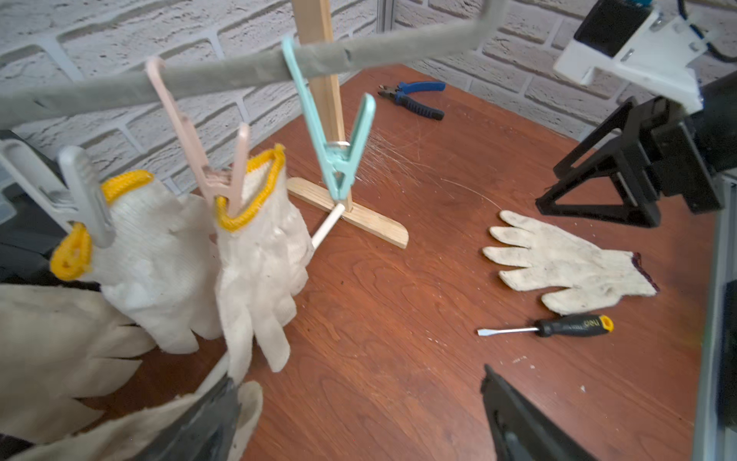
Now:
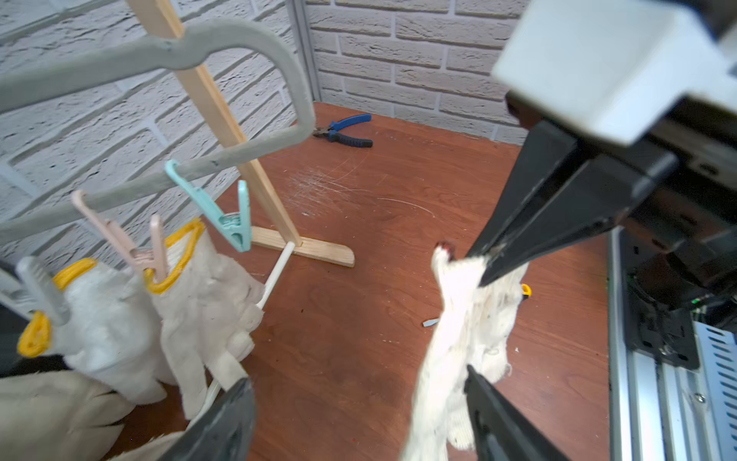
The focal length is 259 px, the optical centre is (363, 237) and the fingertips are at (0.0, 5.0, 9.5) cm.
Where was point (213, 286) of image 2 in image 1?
[279, 237]
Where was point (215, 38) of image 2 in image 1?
out of view
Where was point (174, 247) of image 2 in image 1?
[250, 178]
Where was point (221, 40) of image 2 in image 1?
out of view
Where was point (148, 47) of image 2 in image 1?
out of view
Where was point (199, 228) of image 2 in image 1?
[280, 158]
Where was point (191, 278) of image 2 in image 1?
[263, 221]
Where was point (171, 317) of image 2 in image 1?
[234, 264]
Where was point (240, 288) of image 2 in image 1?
[300, 247]
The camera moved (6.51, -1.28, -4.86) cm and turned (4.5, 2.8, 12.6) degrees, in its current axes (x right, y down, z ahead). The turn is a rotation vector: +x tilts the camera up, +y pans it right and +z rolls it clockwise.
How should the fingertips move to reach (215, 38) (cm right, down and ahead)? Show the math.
Same point in image 1: out of view, so can't triangulate
Depth by eye ≈ 13.2 cm
Right of the camera ≈ -7.5 cm
Down from the camera ≈ -9.5 cm
From the fingertips = (right, down, depth) - fingertips = (-7.5, -9.5, 13.2) - (0.0, 5.0, 9.5) = (-7.5, -14.5, 3.7) cm
Would closing now pinch that exact spot? no
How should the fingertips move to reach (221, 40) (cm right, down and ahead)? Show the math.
Same point in image 1: out of view, so can't triangulate
Depth by eye ≈ 13.3 cm
Right of the camera ≈ -7.3 cm
Down from the camera ≈ -9.5 cm
From the fingertips = (right, down, depth) - fingertips = (-7.3, -9.5, 13.3) - (0.0, 5.0, 9.5) = (-7.3, -14.5, 3.8) cm
Would closing now pinch that exact spot? no
